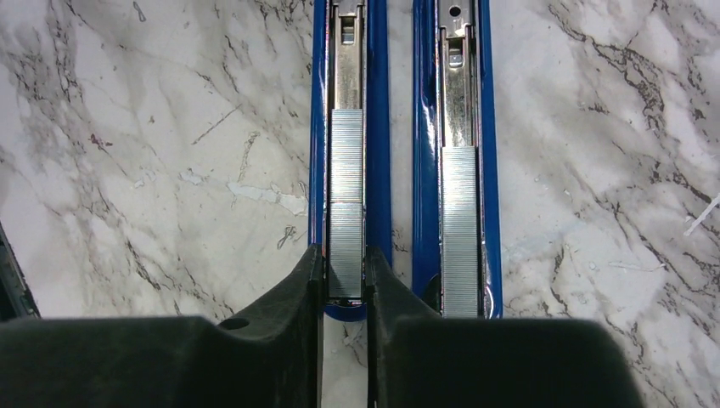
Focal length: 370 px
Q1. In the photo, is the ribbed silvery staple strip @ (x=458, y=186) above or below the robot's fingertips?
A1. above

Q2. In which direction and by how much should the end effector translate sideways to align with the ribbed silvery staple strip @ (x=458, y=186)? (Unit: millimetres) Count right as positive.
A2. +39

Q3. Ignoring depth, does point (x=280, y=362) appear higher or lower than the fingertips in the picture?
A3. lower

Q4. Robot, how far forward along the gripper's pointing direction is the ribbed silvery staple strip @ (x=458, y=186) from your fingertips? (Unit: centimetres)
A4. 0.7

